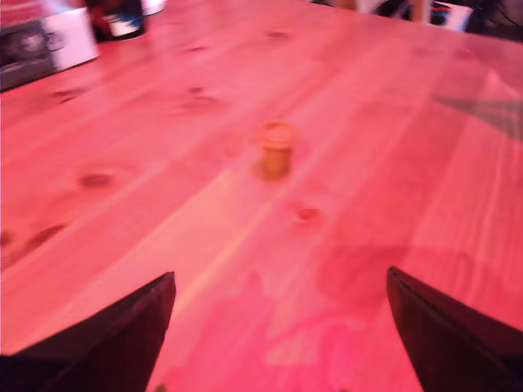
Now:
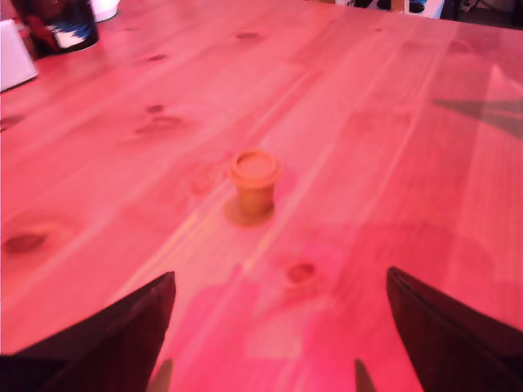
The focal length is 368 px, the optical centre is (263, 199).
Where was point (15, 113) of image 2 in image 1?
[80, 85]
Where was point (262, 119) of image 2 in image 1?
[285, 103]
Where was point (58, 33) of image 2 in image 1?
[113, 23]
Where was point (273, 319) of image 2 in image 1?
[285, 243]
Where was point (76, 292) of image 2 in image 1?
[137, 215]
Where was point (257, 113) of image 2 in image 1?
[281, 99]
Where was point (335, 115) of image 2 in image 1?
[347, 104]
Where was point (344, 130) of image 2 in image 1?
[354, 116]
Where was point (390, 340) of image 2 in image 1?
[372, 262]
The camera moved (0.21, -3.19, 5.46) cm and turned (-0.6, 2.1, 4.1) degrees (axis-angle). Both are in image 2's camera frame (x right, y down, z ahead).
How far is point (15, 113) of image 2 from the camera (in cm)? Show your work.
Same point in image 1: (80, 85)
Lens distortion: small
With the camera's turn undone = (80, 85) rotated by (0.6, -2.1, -4.1) degrees = (54, 93)
Shift in x = 54 - 15 = 39 px
Pixels from centre = 54 - 263 = -209 px
Depth = (focal length · move right - pixels from centre · move ahead) / shift = (368 · 0.21 - (-209) · 5.46) / 39 = (77.28 - (-1141.14)) / 39 = 1218.42 / 39 = 31.2 cm
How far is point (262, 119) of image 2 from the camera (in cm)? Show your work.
Same point in image 1: (285, 103)
Lens distortion: small
With the camera's turn undone = (285, 103) rotated by (0.6, -2.1, -4.1) degrees = (264, 98)
Shift in y = 98 - 119 = -21 px
Pixels from centre = 98 - 199 = -101 px
Depth = (focal length · move down - pixels from centre · move ahead) / shift = (368 · (-3.19) - (-101) · 5.46) / (-21) = (-1173.92 - (-551.46)) / (-21) = -622.46 / (-21) = 29.6 cm
